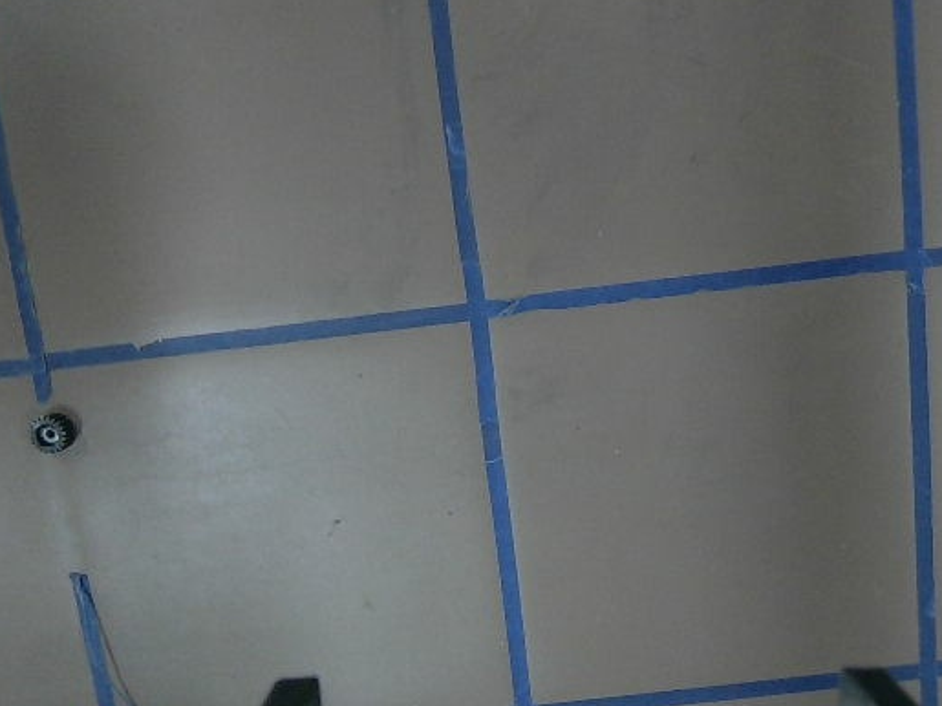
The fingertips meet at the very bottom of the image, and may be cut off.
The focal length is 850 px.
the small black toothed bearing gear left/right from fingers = Left by 267 millimetres.
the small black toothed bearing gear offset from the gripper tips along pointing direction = 313 millimetres.
